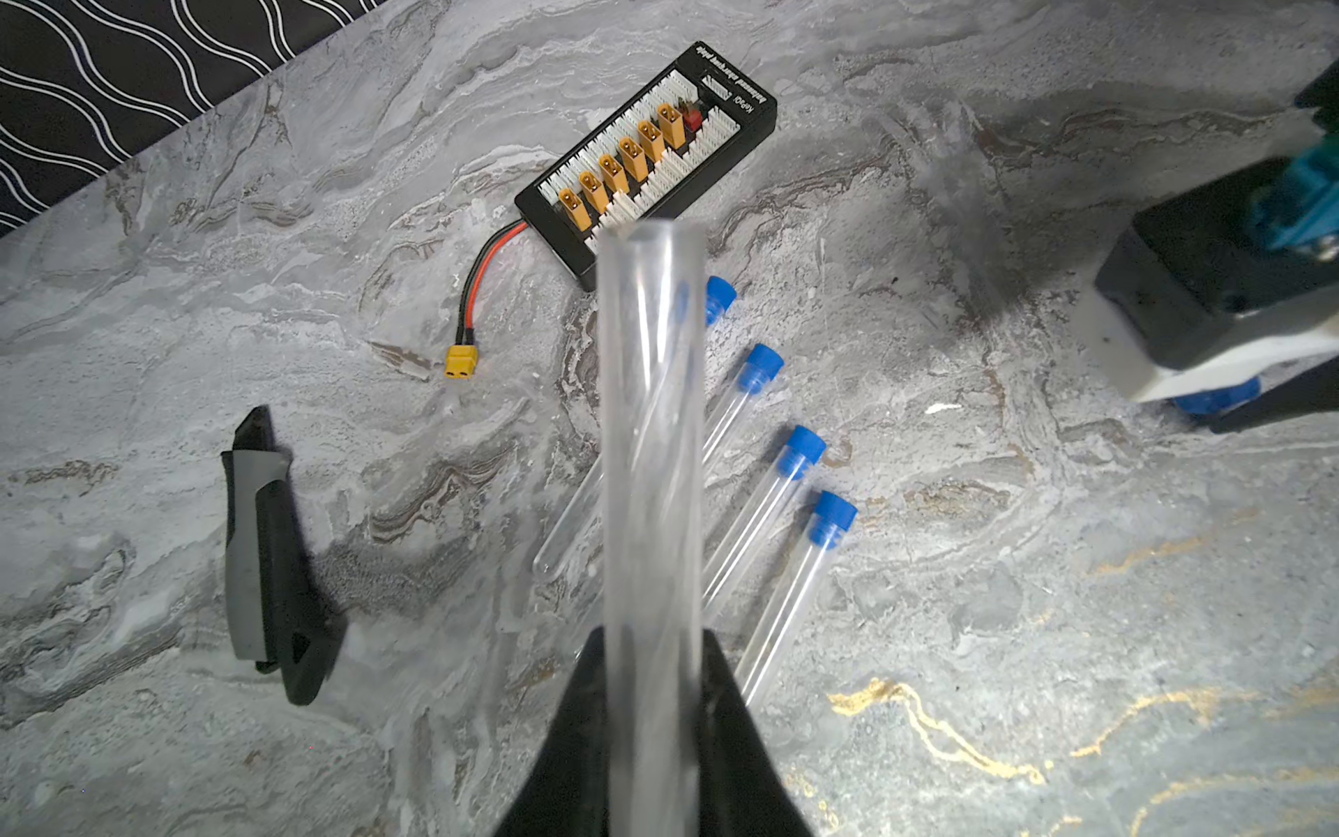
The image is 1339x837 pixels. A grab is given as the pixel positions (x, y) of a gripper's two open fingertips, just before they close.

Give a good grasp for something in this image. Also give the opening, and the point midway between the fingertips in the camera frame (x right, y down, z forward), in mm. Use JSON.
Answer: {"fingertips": [[727, 356], [790, 399]], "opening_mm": 37, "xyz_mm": [47, -8, 226]}

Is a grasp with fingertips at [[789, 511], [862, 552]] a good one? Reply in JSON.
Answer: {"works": true}

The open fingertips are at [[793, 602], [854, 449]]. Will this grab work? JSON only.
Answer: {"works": true}

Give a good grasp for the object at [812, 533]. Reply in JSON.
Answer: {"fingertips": [[773, 567], [883, 478]]}

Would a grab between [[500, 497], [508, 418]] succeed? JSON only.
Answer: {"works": false, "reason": "misses"}

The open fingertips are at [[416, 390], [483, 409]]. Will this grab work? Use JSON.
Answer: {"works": false, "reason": "misses"}

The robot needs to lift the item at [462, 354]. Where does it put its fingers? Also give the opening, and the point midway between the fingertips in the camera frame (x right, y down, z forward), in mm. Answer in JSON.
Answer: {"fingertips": [[438, 365], [496, 366]], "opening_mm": 35, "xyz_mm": [-106, -15, 257]}

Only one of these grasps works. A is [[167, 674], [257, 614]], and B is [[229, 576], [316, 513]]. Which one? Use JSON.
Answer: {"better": "B", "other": "finger_hits_object"}

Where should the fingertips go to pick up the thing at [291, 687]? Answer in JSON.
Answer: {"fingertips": [[221, 591], [322, 504]]}

